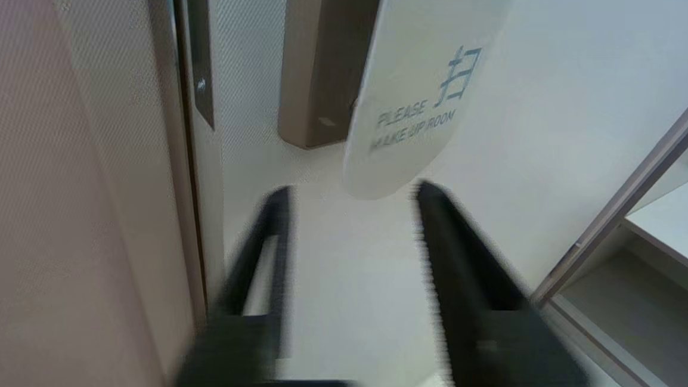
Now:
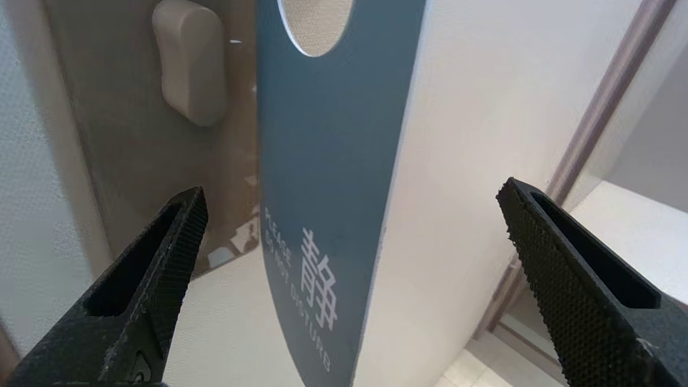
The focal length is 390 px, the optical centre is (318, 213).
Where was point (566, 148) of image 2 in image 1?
[669, 127]
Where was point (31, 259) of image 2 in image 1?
[229, 97]
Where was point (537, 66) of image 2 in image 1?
[669, 21]
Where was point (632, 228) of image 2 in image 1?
out of view
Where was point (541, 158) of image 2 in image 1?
[639, 132]
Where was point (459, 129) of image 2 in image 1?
[571, 74]
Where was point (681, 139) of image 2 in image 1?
out of view
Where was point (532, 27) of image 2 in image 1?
out of view
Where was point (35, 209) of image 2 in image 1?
[243, 53]
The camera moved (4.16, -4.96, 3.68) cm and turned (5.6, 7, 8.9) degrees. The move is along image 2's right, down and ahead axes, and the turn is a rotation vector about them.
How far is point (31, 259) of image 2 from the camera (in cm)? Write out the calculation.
In image 1: (229, 97)
Lens distortion: small
Corrected for the turn = (229, 97) rotated by (-5.6, -7, -8.9) degrees = (165, 153)
Parallax in x = 165 - 31 = 134 px
Pixels from centre = 165 - 318 = -153 px
Depth = (focal length * move right - pixels from centre * move ahead) / parallax = (390 * 4.16 - (-153) * 3.68) / 134 = (1622.4 - (-563.04)) / 134 = 2185.44 / 134 = 16.3 cm
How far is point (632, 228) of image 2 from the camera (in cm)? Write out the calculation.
In image 1: out of view, so can't triangulate
Depth ~ 101.8 cm
